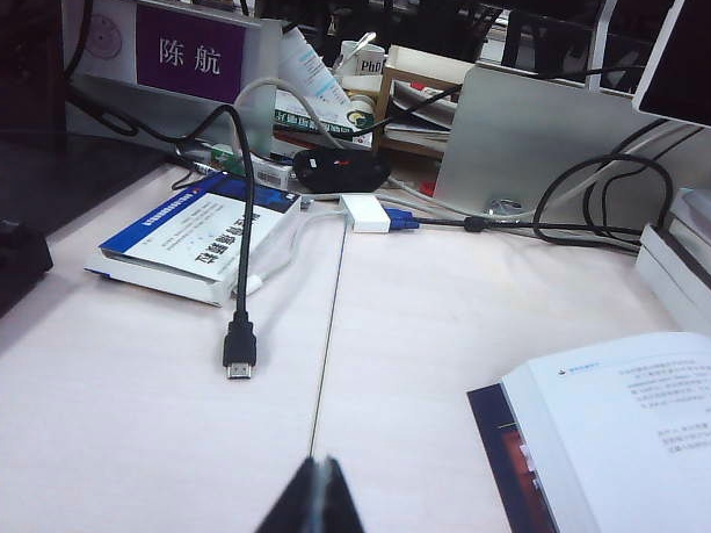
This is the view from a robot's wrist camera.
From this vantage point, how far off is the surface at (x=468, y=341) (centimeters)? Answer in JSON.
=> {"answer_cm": 41}
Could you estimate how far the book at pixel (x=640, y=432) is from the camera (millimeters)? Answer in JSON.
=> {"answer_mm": 283}
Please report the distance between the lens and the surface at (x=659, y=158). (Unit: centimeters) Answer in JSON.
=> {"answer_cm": 56}
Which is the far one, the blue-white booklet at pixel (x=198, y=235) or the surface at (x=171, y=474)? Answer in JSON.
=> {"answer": "blue-white booklet at pixel (x=198, y=235)"}
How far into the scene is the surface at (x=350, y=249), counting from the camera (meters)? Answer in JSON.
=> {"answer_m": 0.50}
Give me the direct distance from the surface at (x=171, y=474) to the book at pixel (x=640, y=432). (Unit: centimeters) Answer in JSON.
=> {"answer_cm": 25}
